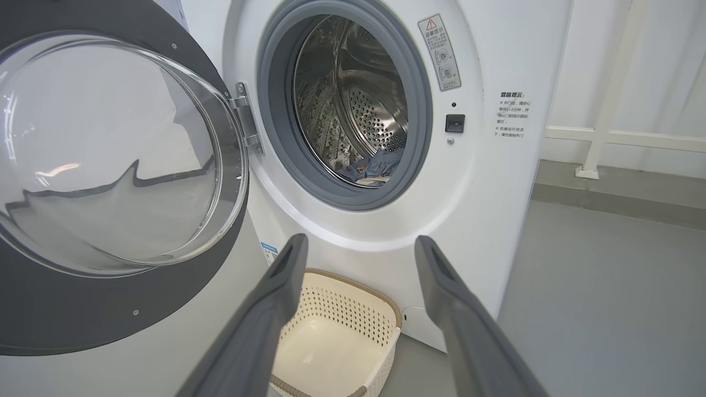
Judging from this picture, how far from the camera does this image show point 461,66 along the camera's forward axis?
0.986ft

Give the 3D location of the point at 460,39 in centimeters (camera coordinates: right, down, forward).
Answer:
(11.5, -17.1, 28.7)

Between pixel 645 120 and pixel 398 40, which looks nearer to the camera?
pixel 398 40

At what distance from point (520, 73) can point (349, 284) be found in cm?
44.8

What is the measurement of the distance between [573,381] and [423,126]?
525mm

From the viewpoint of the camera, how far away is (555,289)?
2.116 feet

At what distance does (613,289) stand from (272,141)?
2.819 feet

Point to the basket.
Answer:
[341,300]

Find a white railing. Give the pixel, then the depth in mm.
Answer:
[606, 133], 845 mm

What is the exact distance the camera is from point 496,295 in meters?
0.39

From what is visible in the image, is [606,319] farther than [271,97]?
Yes

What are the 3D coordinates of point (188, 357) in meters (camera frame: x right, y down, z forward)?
(-0.357, 0.347, 0.567)

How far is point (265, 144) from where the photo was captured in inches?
21.16

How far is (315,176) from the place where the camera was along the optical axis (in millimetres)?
537

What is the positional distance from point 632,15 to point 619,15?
83 millimetres

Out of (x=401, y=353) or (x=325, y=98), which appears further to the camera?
(x=325, y=98)

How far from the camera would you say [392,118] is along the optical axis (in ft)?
2.27

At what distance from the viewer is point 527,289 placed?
25.60 inches

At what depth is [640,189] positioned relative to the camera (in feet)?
2.84
